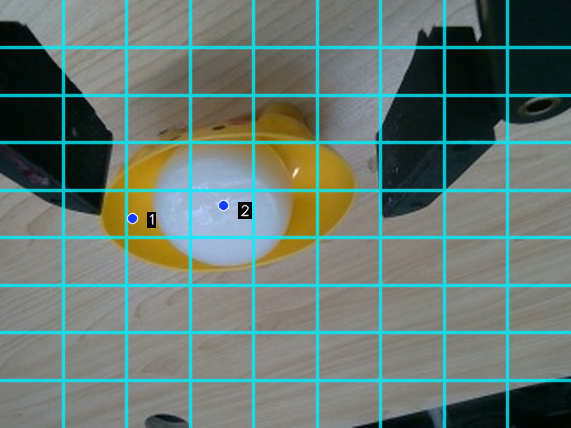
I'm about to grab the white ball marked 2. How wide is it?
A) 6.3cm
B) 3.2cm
A
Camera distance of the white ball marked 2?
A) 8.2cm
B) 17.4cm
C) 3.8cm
B
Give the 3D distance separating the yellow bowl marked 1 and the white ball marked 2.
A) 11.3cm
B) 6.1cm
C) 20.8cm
B
